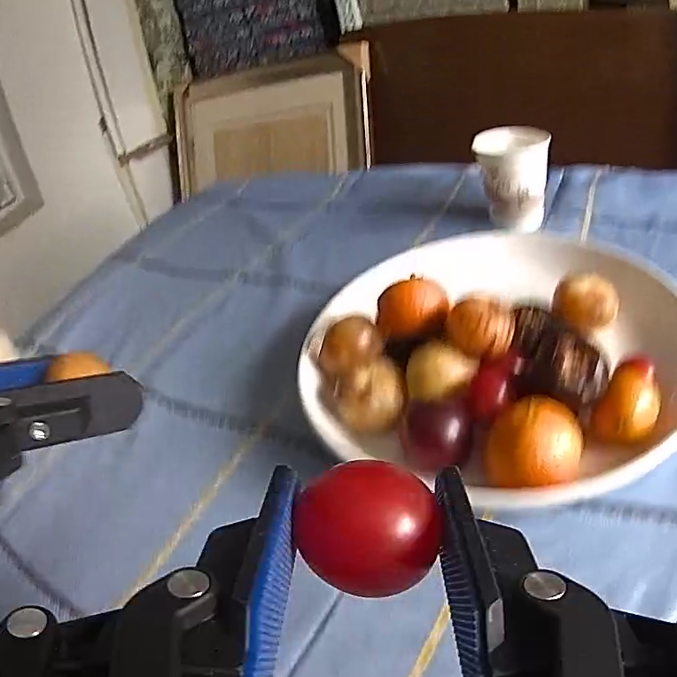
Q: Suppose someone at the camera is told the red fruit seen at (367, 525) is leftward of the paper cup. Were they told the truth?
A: yes
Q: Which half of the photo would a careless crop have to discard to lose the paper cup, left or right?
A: right
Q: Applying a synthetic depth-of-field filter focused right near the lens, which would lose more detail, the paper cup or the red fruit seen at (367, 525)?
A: the paper cup
